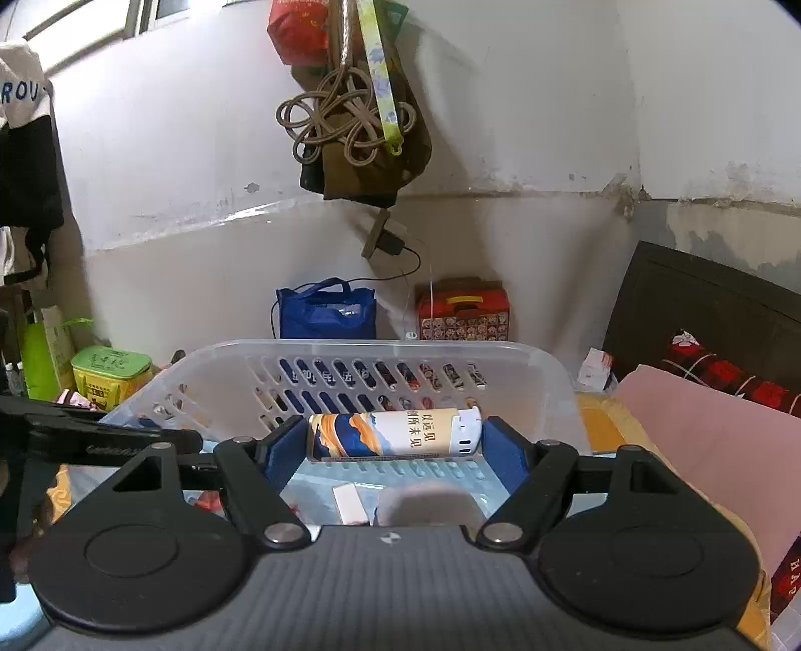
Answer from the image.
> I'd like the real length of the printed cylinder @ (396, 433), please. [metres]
0.06
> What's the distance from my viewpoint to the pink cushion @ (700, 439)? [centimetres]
51
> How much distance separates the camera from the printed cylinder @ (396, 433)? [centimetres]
12
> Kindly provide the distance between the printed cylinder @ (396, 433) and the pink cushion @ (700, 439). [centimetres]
71
